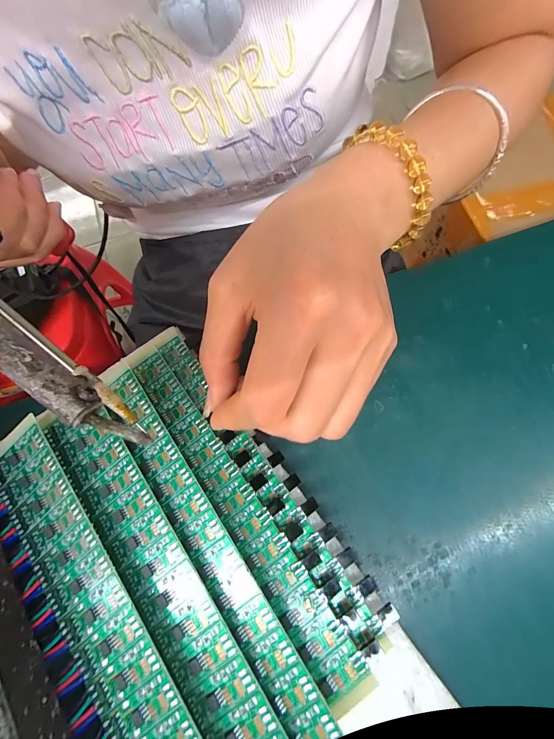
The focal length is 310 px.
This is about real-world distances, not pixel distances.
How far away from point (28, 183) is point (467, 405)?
27.9cm

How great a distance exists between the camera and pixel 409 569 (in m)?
0.139

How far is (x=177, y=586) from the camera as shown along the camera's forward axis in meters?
0.119

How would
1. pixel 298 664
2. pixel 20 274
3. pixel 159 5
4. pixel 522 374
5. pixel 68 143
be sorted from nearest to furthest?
pixel 298 664 < pixel 159 5 < pixel 522 374 < pixel 68 143 < pixel 20 274

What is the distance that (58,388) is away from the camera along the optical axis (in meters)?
0.104

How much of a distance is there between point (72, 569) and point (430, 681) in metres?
0.145

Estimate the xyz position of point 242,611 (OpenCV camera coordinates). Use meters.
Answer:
(-0.013, 0.091, 0.117)

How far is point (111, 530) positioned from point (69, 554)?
1.6cm

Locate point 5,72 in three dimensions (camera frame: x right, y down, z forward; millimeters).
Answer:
(-144, -157, 165)

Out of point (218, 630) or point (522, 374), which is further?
point (522, 374)

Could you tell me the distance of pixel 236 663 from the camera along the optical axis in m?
0.110

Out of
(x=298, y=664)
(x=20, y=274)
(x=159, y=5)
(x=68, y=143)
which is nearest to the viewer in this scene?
(x=298, y=664)

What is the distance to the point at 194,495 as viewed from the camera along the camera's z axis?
0.424ft

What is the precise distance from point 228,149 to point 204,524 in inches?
7.98

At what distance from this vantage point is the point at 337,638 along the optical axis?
0.118 metres

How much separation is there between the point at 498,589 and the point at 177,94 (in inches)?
11.24

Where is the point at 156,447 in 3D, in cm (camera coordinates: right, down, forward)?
(-5.3, 3.4, 13.6)

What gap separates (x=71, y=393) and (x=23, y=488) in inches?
2.61

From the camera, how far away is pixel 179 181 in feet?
0.685

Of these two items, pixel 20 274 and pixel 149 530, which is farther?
pixel 20 274

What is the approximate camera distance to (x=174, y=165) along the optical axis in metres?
0.197

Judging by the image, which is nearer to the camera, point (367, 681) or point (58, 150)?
point (367, 681)

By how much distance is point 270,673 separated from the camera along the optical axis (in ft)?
0.365
